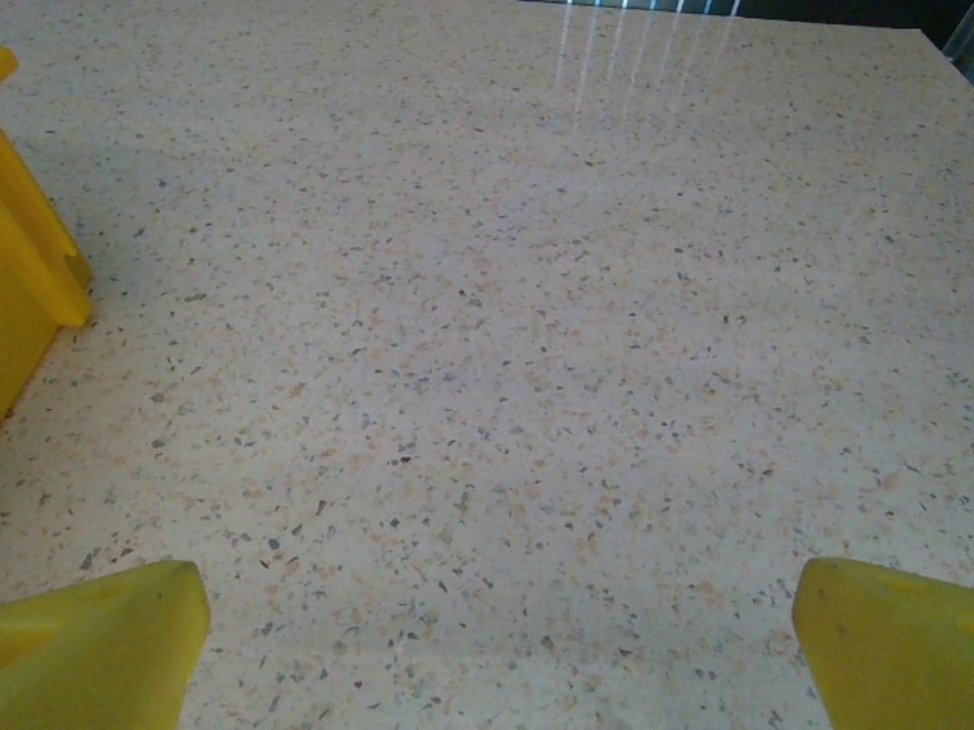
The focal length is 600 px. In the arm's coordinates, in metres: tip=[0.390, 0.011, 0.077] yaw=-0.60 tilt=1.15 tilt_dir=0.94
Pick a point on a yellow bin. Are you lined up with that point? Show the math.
Yellow bin: at (46, 274)
Going straight down, the gripper lands at: (477, 687)
Gap right in the image ~ -0.133 m
Gap up in the image ~ 0.102 m
Image right, in the arm's axes = (cos(yaw), sin(yaw)) = (cos(-0.60), sin(-0.60)) = (0.825, -0.565)
Image up, in the arm's axes = (-sin(yaw), cos(yaw)) = (0.565, 0.825)
Move = gap right * image right + gap up * image up = -0.133 * (0.825, -0.565) + 0.102 * (0.565, 0.825) = (-0.052, 0.159) m
New position = tip + move = (0.390, 0.011) + (-0.052, 0.159) = (0.338, 0.170) m
Length of the move = sqrt((-0.052)**2 + 0.159**2) = 0.167 m
Lined up (within 0.02 m)? 0.167 >= 0.02, so no
